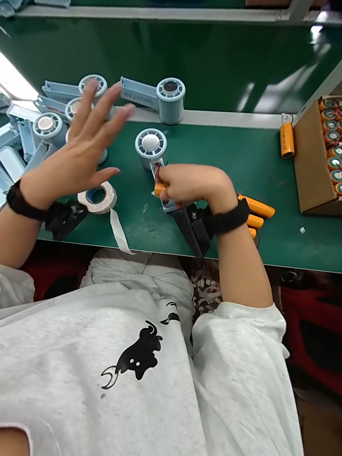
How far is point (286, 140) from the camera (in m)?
0.309
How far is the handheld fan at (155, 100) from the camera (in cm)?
33.8
